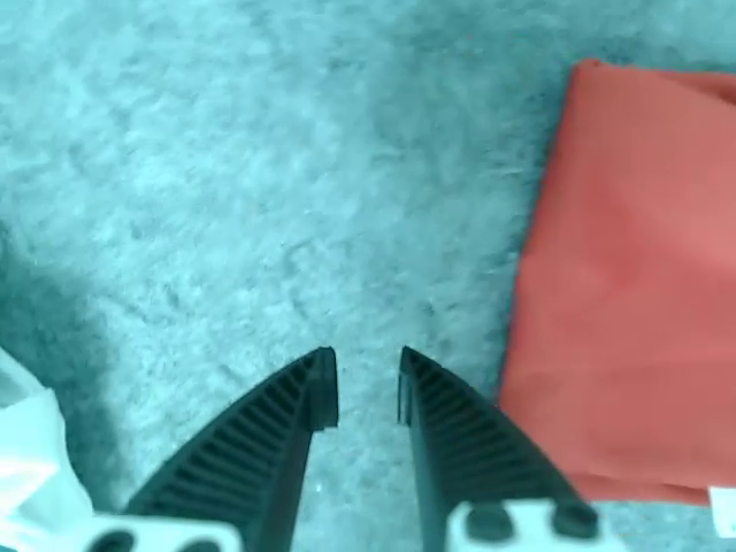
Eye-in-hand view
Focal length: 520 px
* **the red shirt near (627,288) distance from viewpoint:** 0.187 m.
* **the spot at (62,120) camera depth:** 0.168 m.
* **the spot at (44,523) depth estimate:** 0.179 m.
